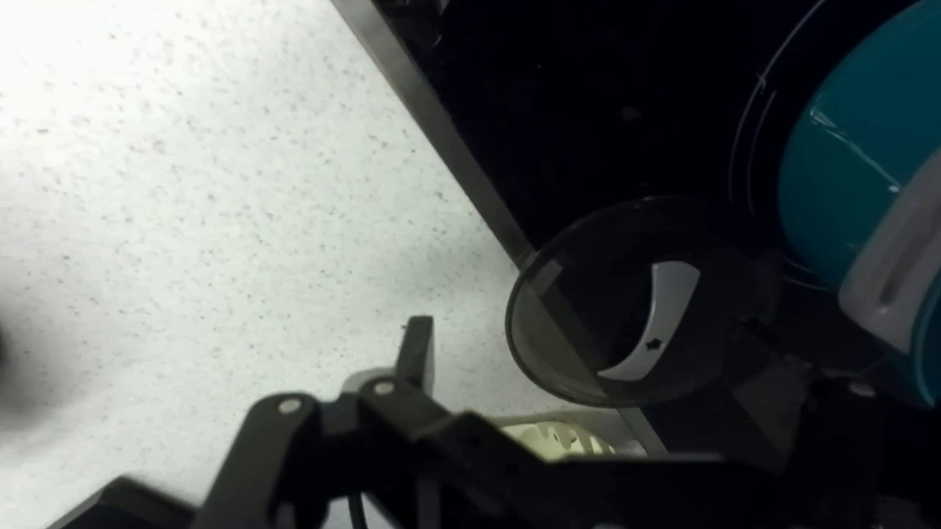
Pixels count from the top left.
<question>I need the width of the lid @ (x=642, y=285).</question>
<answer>Approximately 102 mm.</answer>
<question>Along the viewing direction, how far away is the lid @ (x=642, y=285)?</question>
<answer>Approximately 210 mm.</answer>
